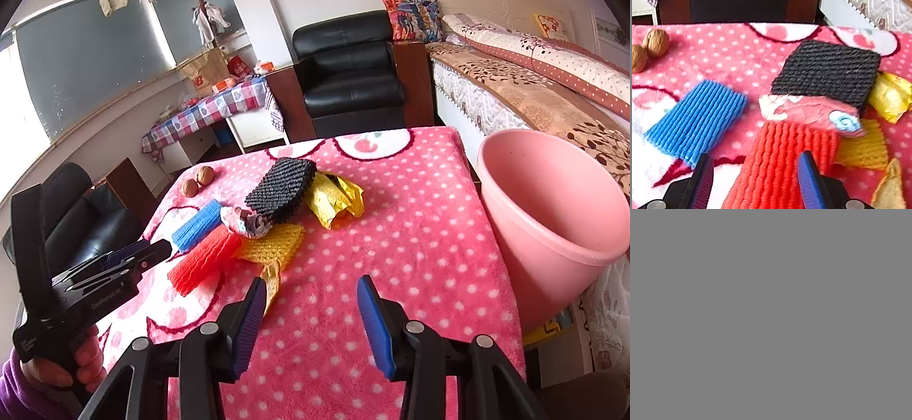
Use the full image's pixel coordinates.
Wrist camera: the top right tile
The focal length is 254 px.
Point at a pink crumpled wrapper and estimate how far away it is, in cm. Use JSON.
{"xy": [807, 111], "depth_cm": 19.8}
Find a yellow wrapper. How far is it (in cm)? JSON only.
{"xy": [894, 92], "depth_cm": 23.2}
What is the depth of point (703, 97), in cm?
23.5
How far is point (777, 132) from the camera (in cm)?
19.4
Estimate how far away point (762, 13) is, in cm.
135.9
